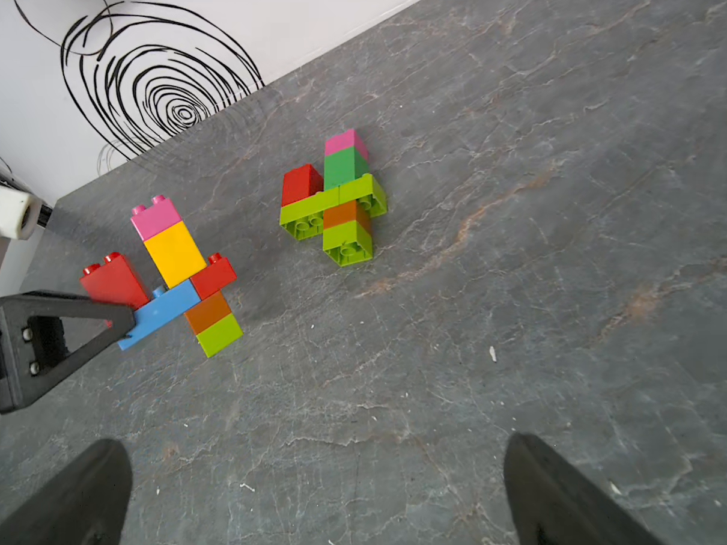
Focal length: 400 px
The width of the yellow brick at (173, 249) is three centimetres.
